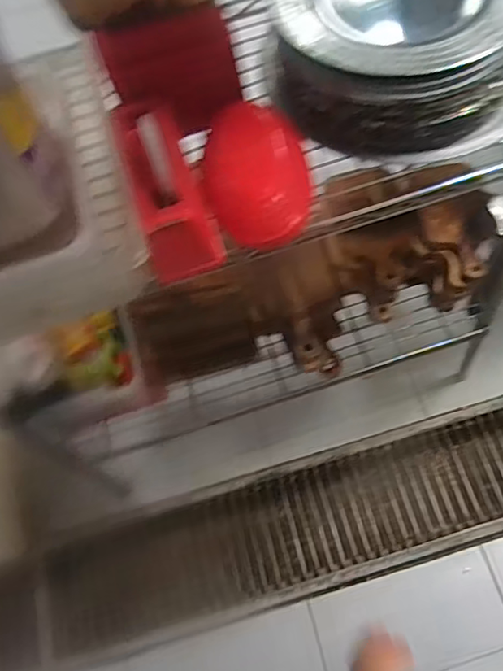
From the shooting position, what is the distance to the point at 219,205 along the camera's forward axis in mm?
721

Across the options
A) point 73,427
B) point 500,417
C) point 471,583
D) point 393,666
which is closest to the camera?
point 393,666

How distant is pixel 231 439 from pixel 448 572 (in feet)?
1.96

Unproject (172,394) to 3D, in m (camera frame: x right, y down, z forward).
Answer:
(-0.154, 0.121, 1.185)

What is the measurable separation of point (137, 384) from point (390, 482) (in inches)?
26.50

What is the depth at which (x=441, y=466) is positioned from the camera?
4.478 ft

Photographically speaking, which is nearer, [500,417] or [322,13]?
[322,13]

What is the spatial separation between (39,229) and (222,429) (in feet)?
2.94

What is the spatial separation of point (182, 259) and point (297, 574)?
92.7cm

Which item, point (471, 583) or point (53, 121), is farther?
point (471, 583)

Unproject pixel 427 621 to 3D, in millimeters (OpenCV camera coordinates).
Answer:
(386, 628, 1207)

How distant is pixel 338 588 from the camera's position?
4.190 feet

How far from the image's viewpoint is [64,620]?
1.29m

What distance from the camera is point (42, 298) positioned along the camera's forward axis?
64.1 cm

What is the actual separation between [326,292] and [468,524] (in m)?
0.67

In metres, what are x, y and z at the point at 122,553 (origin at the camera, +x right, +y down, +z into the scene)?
(-0.294, 0.506, 1.369)

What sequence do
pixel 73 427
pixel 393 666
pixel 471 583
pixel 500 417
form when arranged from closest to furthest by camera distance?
1. pixel 393 666
2. pixel 73 427
3. pixel 471 583
4. pixel 500 417

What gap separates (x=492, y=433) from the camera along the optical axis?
137.4cm

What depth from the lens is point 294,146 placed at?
722 mm

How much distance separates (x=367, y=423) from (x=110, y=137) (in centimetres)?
98.6

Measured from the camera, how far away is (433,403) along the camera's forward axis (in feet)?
4.69

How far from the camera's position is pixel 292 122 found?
2.403 ft

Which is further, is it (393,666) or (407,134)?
(407,134)
